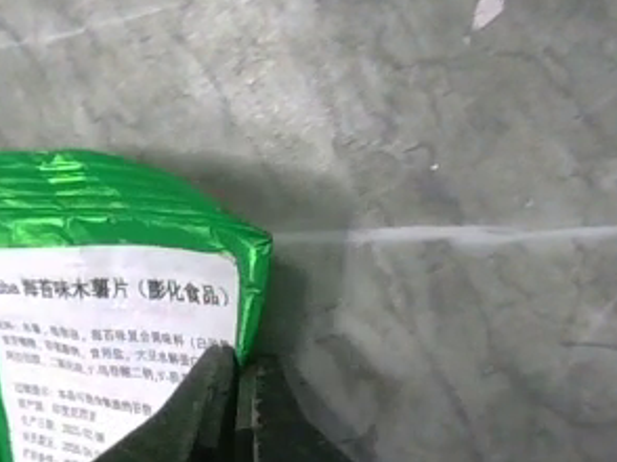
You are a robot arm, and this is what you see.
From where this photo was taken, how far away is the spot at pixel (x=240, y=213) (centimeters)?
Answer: About 15.1 centimeters
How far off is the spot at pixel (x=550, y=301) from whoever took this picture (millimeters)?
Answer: About 127 millimeters
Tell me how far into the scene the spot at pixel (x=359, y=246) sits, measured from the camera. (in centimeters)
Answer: About 14.1 centimeters
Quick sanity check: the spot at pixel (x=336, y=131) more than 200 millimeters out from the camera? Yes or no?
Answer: No
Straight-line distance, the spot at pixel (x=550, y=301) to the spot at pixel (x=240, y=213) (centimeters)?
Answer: About 5.6 centimeters
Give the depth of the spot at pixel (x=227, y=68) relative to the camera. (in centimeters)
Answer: About 14.8 centimeters
